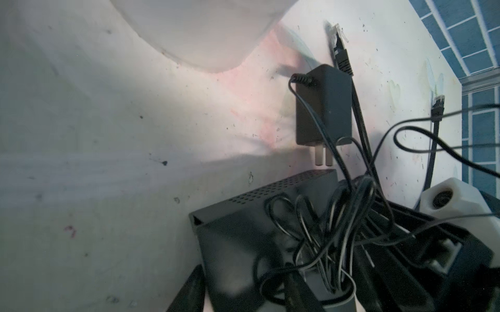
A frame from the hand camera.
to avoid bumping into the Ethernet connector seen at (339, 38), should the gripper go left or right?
Left

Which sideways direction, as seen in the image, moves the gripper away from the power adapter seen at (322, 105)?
Left

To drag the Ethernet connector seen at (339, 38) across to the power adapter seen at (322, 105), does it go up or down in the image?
Down

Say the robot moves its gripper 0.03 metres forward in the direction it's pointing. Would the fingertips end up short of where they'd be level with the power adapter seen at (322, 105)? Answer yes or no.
Yes

